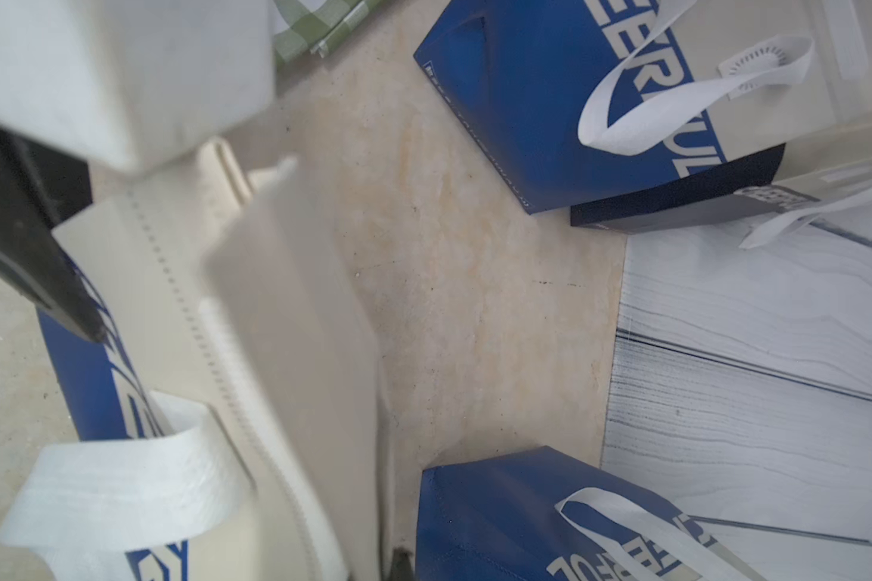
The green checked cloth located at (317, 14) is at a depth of 0.30 meters.
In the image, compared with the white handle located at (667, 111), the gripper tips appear lower.
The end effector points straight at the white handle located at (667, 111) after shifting 0.16 meters to the right and 0.09 meters up.
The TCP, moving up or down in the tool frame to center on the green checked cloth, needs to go 0.15 meters up.
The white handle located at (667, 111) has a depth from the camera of 0.23 meters.
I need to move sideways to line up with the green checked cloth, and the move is 0.05 meters to the left.
